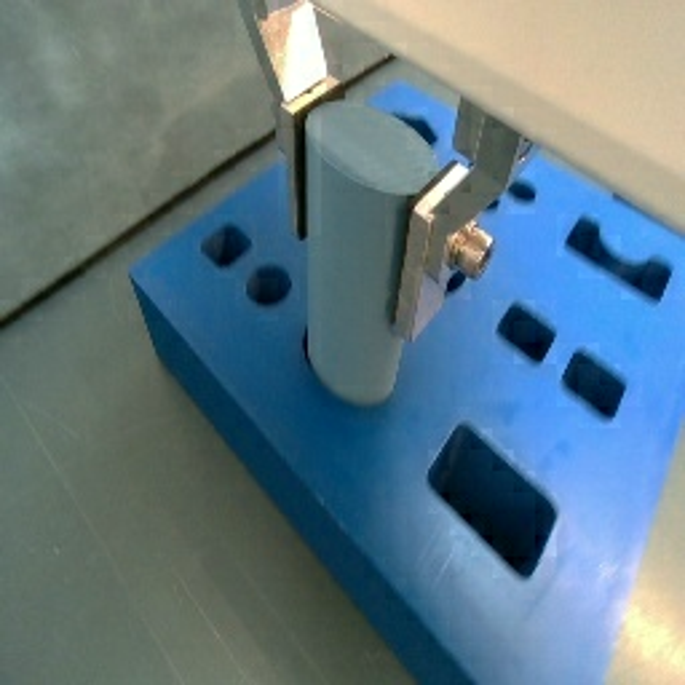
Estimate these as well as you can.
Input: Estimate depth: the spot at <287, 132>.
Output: About 13.0 centimeters
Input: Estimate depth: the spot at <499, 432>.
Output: About 16.9 centimeters
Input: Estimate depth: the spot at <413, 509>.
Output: About 15.2 centimeters
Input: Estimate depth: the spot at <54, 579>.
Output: About 18.3 centimeters
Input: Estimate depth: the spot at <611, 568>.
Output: About 14.3 centimeters
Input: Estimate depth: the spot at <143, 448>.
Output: About 21.6 centimeters
